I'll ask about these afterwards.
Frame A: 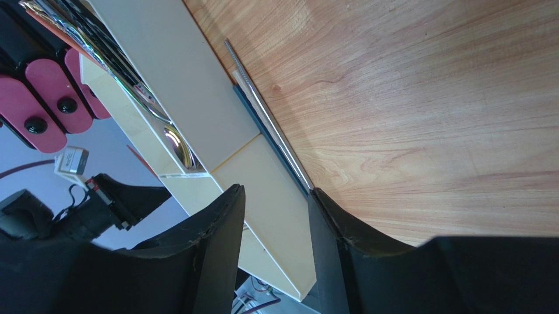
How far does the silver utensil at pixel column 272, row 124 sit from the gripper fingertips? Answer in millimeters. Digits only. 123
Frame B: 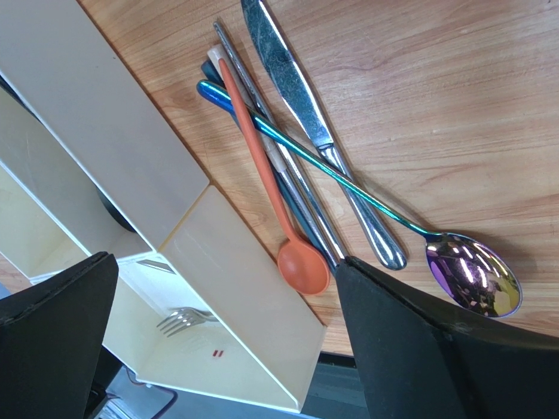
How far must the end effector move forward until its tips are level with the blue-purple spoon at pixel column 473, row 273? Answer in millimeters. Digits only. 23
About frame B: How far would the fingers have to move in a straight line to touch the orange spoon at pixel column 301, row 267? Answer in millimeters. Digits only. 138
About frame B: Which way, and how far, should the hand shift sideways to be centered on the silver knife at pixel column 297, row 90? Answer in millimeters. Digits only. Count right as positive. 37
